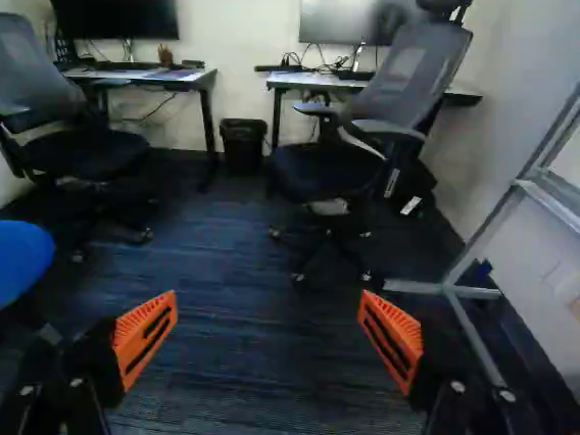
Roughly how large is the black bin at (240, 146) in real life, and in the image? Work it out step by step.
Actual size ≈ 31.9 cm
Edge pixels: (224, 146), (262, 146)
Size in the image = 262 - 224 = 38 px
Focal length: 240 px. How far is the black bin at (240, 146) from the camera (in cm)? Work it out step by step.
Depth = focal length × actual size / size in the image = 240 × 31.9 / 38 = 201.5 cm
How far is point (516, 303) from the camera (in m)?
1.053
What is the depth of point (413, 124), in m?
0.872
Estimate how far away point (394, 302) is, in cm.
116.6
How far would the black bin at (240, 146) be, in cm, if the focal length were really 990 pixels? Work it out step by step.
Depth = focal length × actual size / size in the image = 990 × 31.9 / 38 = 831.1 cm
